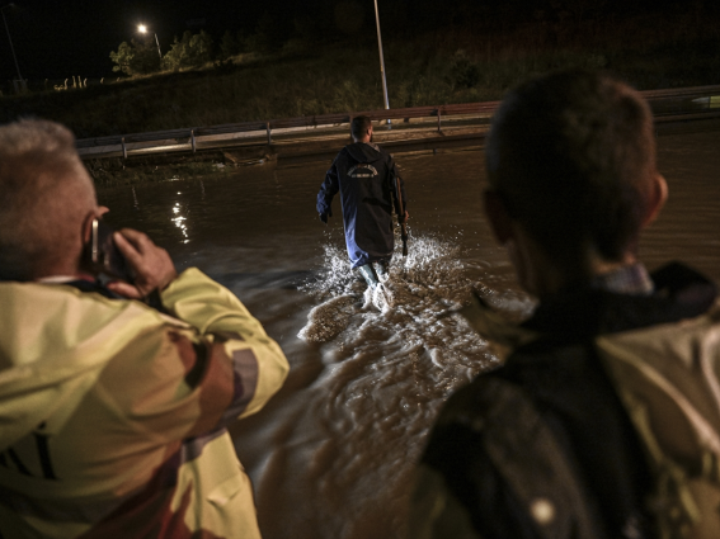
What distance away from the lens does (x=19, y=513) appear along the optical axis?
135 cm

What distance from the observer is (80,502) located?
1.26 metres

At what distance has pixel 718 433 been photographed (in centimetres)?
87

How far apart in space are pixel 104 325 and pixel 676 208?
30.8ft

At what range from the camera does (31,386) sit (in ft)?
3.56

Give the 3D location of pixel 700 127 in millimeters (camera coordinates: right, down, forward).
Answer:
(10088, -4218, 16272)

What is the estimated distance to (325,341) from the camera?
17.2 ft

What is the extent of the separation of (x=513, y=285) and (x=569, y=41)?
38.9 metres

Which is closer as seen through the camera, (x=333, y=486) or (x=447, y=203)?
(x=333, y=486)

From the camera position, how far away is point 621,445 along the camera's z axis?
85 centimetres

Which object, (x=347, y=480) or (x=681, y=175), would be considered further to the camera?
(x=681, y=175)

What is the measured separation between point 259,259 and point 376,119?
1433cm

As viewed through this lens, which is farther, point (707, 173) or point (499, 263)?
point (707, 173)

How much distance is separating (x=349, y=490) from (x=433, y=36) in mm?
46164

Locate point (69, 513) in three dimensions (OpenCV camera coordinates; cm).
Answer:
(-70, 59, 128)

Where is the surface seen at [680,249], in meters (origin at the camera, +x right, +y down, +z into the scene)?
(4.04, -0.26, 6.93)

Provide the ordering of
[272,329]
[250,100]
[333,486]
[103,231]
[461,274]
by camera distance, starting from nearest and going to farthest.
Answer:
[103,231]
[333,486]
[272,329]
[461,274]
[250,100]

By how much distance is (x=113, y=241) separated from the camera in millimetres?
1335

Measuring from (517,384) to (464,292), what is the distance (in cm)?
537

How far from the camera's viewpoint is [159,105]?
38806 mm

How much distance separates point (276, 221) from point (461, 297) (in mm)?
5271

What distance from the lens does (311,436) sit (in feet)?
12.5

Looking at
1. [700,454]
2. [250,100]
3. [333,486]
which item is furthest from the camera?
[250,100]
